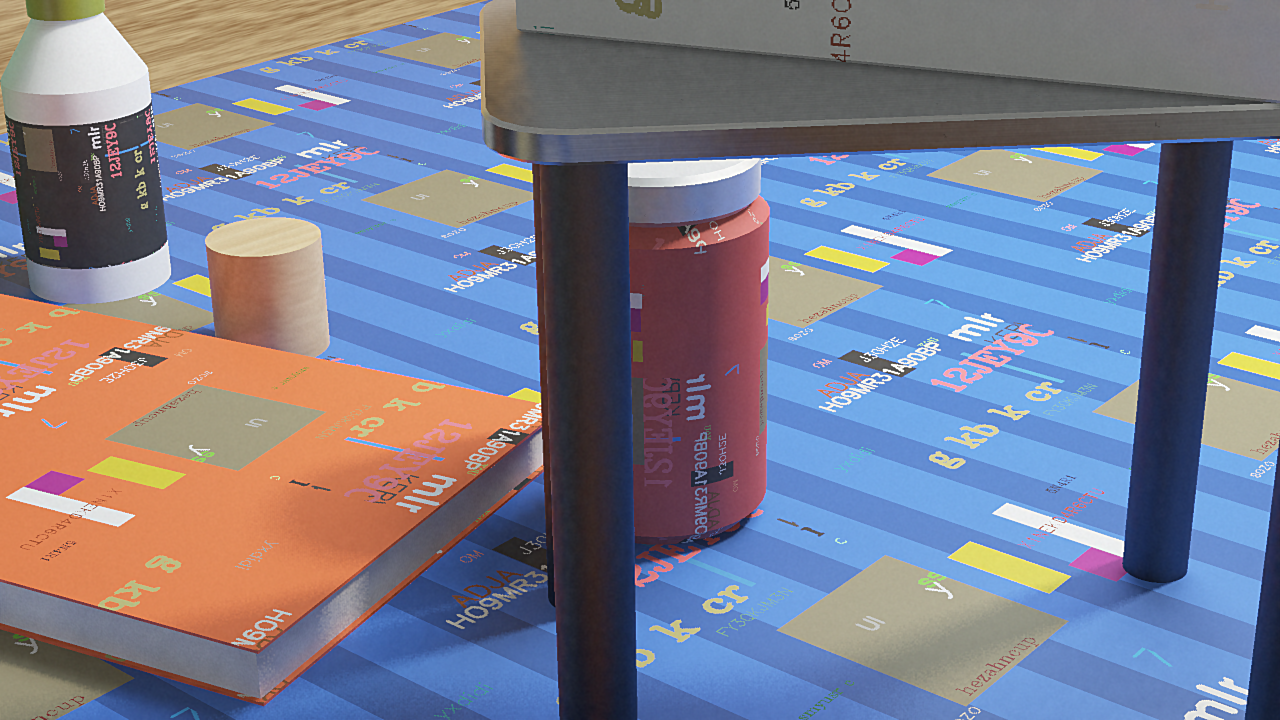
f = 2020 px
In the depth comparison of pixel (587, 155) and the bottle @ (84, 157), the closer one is pixel (587, 155).
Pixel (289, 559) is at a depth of 58.6 cm.
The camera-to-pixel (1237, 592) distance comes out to 59.5 cm.
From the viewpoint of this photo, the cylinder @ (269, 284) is 74.4 cm away.
